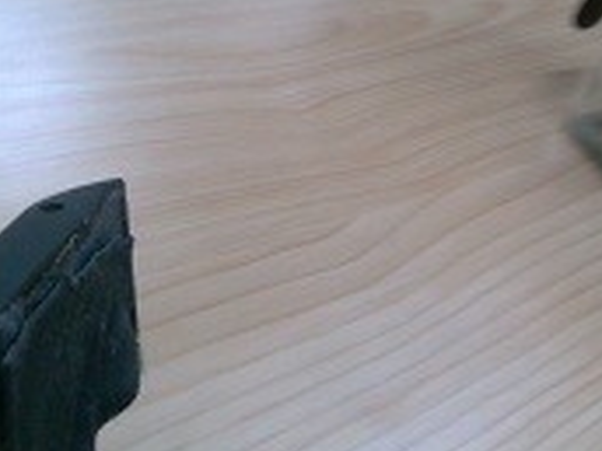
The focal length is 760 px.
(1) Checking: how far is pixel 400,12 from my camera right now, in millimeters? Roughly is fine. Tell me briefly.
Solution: Depth: 312 millimetres.
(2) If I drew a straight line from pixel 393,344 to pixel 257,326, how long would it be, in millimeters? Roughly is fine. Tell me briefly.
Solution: Around 32 millimetres, point to point.
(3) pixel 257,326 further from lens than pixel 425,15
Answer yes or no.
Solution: No
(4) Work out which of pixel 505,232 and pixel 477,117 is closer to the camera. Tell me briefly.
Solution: That would be pixel 505,232.
